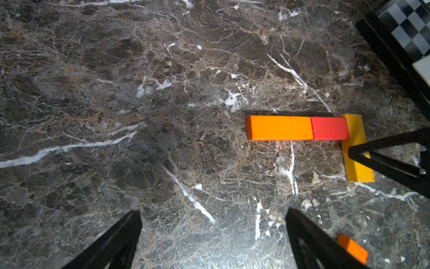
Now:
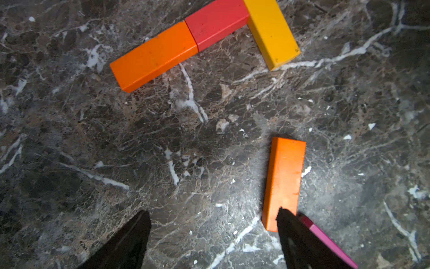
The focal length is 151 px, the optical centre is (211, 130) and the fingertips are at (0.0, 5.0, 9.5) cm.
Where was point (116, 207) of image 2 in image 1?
[194, 236]
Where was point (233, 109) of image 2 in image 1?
[317, 196]
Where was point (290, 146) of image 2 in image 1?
[357, 251]
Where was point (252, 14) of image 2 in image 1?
[351, 140]
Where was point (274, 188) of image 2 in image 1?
out of view
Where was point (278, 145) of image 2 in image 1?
[349, 245]
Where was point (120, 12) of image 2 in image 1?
[263, 82]
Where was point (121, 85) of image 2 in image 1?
[254, 135]
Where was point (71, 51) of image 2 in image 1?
[217, 85]
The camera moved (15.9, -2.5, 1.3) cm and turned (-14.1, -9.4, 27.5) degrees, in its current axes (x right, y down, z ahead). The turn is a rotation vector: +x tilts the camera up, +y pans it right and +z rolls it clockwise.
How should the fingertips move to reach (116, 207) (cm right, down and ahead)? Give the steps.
In image 1: (194, 236)
Lens distortion: small
With the camera's turn undone = (194, 236) rotated by (14.1, 9.4, -27.5) degrees = (256, 181)
Disparity in x = 256 − 116 = 140 px
Pixels from centre = 256 − 211 = 45 px
Depth = (focal length × move right − pixels from centre × move ahead) / disparity = (151 × 15.9 − 45 × 1.3) / 140 = (2400.9 − 58.5) / 140 = 2342.4 / 140 = 16.7 cm
Right of the camera ≈ -10.5 cm
Down from the camera ≈ 7.9 cm
From the fingertips = (right, down, depth) − fingertips = (-10.5, 7.9, 16.7) − (0.0, 5.0, 9.5) = (-10.5, 2.9, 7.2) cm
Between the fingers? no
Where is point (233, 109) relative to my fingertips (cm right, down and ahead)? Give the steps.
In image 1: (317, 196)
Lens distortion: small
With the camera's turn undone = (317, 196) rotated by (14.1, 9.4, -27.5) degrees = (366, 96)
Disparity in x = 366 − 233 = 133 px
Pixels from centre = 366 − 211 = 155 px
Depth = (focal length × move right − pixels from centre × move ahead) / disparity = (151 × 15.9 − 155 × 1.3) / 133 = (2400.9 − 201.5) / 133 = 2199.4 / 133 = 16.5 cm
Right of the camera ≈ 2.4 cm
Down from the camera ≈ -2.1 cm
From the fingertips = (right, down, depth) − fingertips = (2.4, -2.1, 16.5) − (0.0, 5.0, 9.5) = (2.4, -7.1, 7.0) cm
Between the fingers? no
